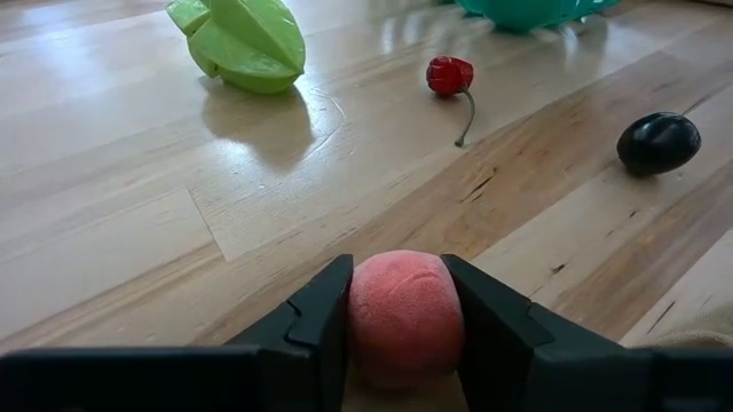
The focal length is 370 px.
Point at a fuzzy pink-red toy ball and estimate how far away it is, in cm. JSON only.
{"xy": [406, 311], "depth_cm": 8.0}
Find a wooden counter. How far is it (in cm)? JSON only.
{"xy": [172, 218], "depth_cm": 13.3}
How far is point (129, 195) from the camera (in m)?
0.140
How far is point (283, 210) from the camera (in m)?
0.137
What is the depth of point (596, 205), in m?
0.141
